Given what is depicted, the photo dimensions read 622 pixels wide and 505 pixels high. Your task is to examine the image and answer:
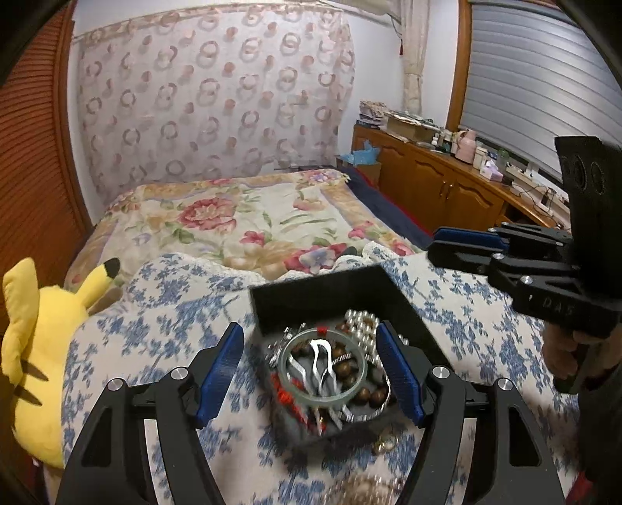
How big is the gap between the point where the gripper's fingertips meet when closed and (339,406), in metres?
0.077

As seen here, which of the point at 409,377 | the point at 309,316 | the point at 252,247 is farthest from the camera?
the point at 252,247

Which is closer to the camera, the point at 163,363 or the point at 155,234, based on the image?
the point at 163,363

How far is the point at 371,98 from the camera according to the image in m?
1.834

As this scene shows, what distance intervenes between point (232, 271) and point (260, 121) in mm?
1561

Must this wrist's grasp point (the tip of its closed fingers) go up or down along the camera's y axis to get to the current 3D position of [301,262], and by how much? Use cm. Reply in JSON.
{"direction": "up", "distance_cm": 4.2}

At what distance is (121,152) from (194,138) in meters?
0.643

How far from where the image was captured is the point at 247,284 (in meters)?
0.614

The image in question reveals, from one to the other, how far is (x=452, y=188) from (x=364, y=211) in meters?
0.705

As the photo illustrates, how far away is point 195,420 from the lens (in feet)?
0.191

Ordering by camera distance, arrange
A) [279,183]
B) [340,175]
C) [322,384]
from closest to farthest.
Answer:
[322,384], [279,183], [340,175]

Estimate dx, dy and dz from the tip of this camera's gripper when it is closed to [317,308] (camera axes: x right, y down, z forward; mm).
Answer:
(7, 8, 97)

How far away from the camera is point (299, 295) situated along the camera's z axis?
21.2cm

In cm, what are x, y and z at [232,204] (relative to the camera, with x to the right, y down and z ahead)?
(-35.3, -26.9, 101.4)

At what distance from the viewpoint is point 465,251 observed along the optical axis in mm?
130

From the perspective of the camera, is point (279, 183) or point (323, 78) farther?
point (323, 78)

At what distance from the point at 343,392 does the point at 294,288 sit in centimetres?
9.9

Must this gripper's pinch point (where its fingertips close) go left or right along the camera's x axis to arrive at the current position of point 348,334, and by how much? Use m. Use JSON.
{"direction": "right", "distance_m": 0.036}

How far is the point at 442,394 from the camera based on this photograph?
61 mm

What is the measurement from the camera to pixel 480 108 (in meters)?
1.178

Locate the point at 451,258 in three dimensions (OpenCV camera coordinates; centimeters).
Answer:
(9.1, -0.4, 13.6)

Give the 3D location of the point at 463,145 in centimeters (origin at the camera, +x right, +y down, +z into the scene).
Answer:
(104.8, -81.5, 123.6)

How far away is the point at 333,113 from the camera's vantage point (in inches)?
70.60

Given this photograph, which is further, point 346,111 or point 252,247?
point 346,111

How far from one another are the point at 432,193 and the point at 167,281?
1548mm

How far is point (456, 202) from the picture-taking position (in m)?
1.234

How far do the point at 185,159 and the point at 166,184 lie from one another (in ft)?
2.278
